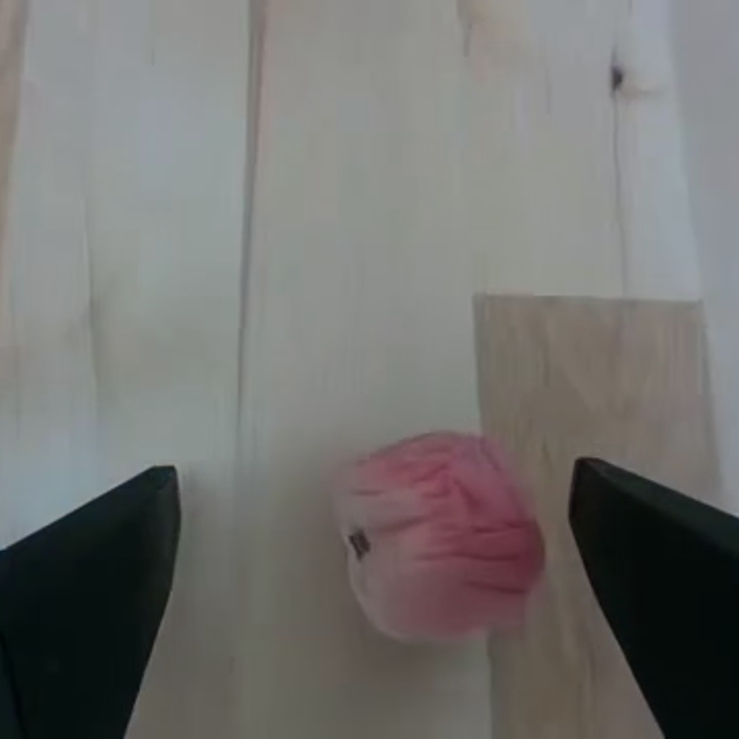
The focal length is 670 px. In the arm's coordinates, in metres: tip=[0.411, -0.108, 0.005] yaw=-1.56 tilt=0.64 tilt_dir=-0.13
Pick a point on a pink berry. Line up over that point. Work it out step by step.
Pink berry: pixel (440, 536)
Where the gripper would land: (372, 491)
Gap right in the image ≈ 0.007 m
Gap up in the image ≈ -0.007 m
Image right, in the arm's axes = (cos(yaw), sin(yaw)) = (cos(-1.56), sin(-1.56)) = (0.011, -1.000)
Image up, in the arm's axes = (-sin(yaw), cos(yaw)) = (1.000, 0.011)
Move = gap right * image right + gap up * image up = 0.007 * (0.011, -1.000) + (-0.007) * (1.000, 0.011) = (-0.007, -0.007) m
New position = tip + move = (0.411, -0.108) + (-0.007, -0.007) = (0.404, -0.115) m
Length of the move = sqrt((-0.007)^2 + (-0.007)^2) = 0.010 m
Lined up to begin with (within 0.02 m)? 0.010 < 0.02, so yes
